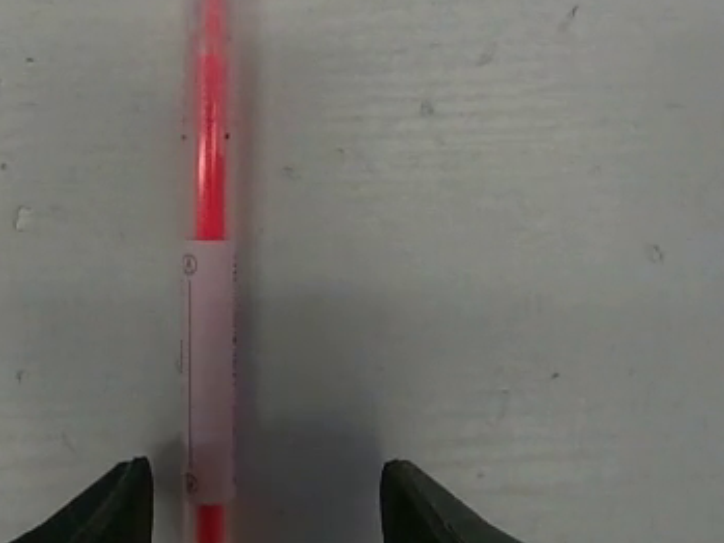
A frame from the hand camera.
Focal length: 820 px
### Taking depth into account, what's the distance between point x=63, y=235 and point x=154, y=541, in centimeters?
6.2 centimeters

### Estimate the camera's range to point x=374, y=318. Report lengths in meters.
0.153 meters

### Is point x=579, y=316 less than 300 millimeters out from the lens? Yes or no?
yes

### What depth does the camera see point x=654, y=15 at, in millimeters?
152 millimeters

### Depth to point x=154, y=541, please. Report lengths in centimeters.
15.3 centimeters

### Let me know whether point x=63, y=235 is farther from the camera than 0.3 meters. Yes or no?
no

